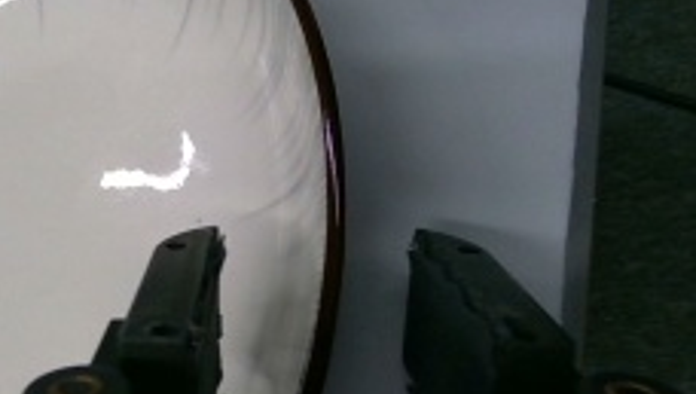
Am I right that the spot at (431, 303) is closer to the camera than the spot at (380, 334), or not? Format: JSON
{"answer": true}
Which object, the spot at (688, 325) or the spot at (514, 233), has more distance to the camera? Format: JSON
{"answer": "spot at (688, 325)"}
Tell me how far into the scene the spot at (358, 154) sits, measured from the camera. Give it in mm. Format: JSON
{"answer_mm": 140}
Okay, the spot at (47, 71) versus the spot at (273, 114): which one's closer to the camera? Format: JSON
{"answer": "spot at (273, 114)"}
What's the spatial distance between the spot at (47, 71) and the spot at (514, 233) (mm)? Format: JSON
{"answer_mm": 116}
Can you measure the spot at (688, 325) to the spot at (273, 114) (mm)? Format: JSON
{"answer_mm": 605}
